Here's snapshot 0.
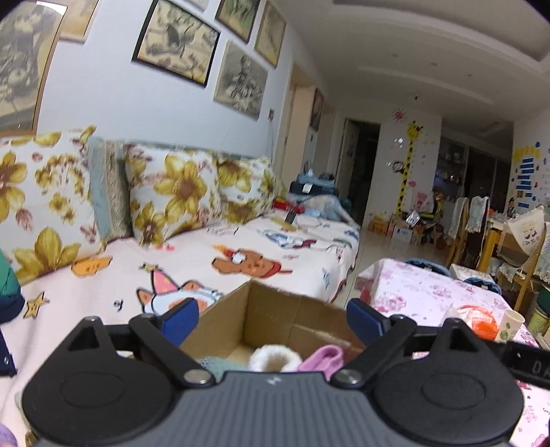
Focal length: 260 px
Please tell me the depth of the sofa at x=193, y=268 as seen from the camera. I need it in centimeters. 66.2 cm
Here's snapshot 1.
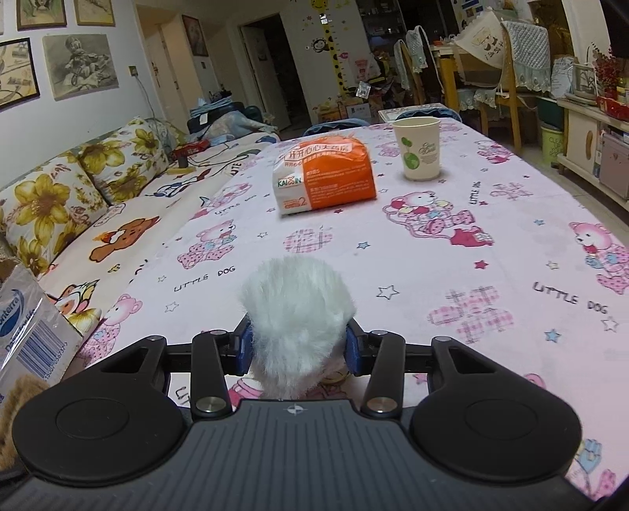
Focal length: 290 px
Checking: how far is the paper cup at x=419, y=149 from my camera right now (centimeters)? 27.9 cm
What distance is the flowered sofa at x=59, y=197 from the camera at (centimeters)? 65.7 cm
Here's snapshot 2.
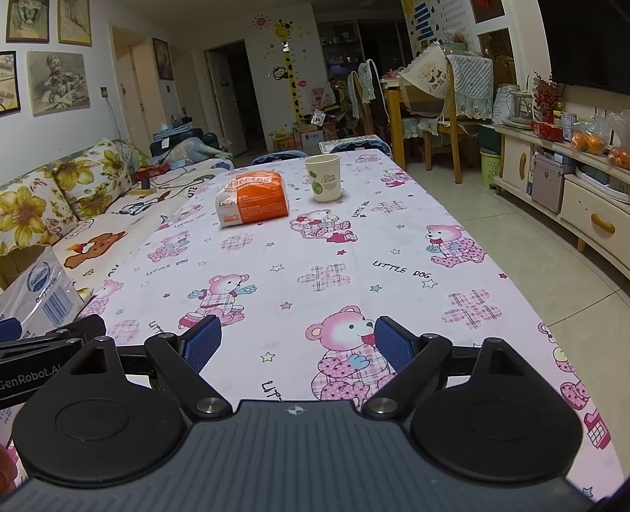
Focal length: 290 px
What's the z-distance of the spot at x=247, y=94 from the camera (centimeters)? 385.0 cm
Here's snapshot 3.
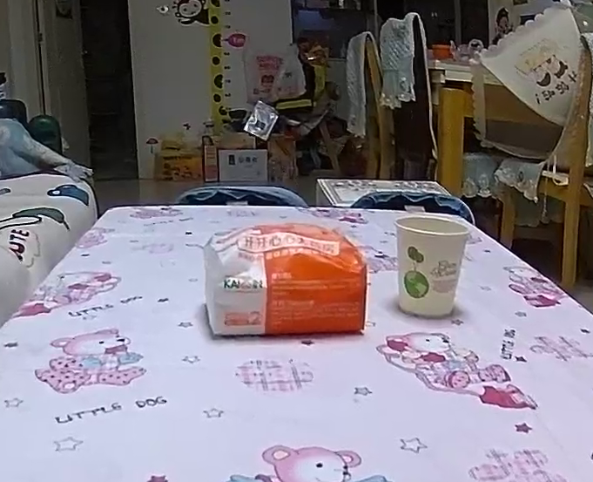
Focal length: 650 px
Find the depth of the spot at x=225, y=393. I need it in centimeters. 35.0 cm
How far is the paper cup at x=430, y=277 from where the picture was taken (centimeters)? 47.7 cm
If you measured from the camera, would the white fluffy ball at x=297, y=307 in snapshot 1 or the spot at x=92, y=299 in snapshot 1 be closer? the white fluffy ball at x=297, y=307 in snapshot 1
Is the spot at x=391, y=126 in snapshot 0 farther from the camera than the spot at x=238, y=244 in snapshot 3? yes
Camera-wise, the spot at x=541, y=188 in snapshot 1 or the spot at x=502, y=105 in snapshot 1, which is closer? the spot at x=541, y=188 in snapshot 1
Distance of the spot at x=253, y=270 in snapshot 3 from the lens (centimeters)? 42.1 cm
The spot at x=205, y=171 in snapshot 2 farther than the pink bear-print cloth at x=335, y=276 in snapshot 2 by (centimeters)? 111.2 cm
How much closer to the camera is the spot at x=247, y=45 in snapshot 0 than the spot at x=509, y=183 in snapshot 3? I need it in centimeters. 68.3 cm
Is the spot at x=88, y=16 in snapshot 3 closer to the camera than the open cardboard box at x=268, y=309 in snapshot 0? no
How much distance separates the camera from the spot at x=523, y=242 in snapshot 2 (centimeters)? 89.8 cm
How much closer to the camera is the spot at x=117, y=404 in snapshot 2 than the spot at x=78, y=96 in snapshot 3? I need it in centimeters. 405.8 cm
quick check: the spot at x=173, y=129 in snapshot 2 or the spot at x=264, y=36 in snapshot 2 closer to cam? the spot at x=173, y=129 in snapshot 2
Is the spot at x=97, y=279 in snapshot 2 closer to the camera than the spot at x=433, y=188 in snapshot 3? yes
